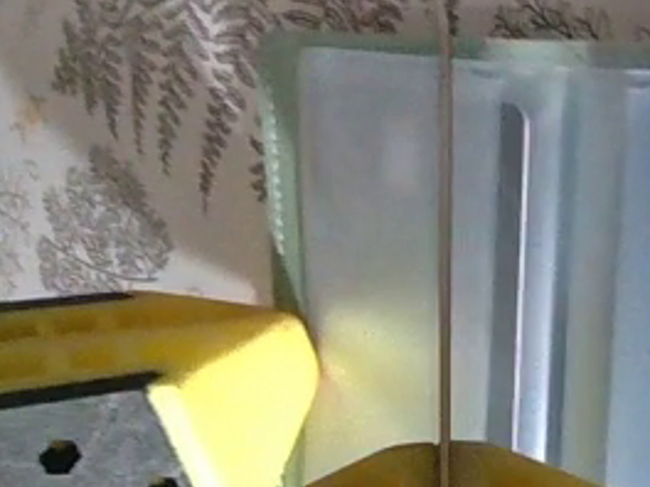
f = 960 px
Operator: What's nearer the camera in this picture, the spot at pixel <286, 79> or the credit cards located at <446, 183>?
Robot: The credit cards located at <446, 183>.
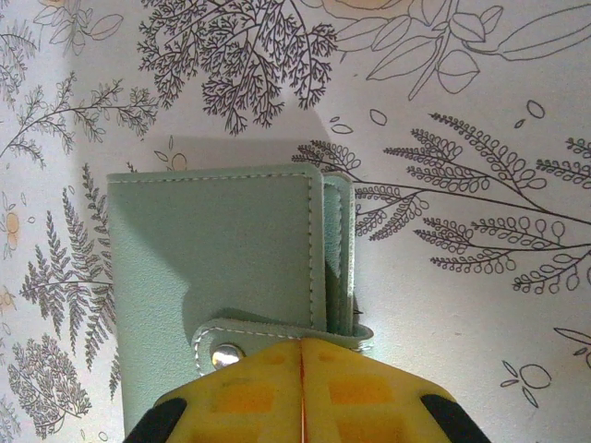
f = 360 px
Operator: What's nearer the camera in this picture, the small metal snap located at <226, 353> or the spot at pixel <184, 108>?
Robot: The small metal snap located at <226, 353>.
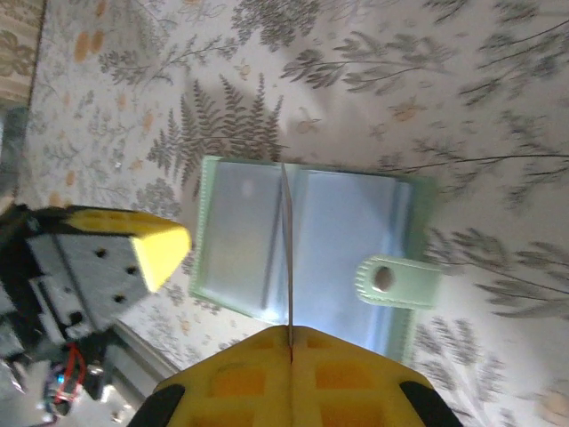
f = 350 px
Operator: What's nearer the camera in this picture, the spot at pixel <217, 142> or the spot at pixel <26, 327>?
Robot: The spot at pixel <26, 327>.
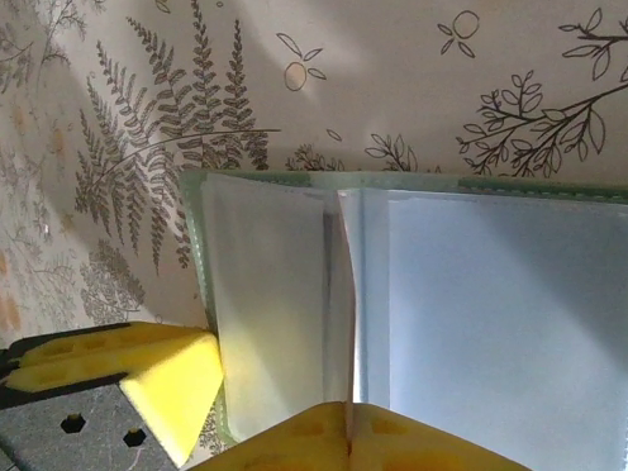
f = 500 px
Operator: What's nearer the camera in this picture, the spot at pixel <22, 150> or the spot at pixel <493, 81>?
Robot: The spot at pixel <493, 81>.
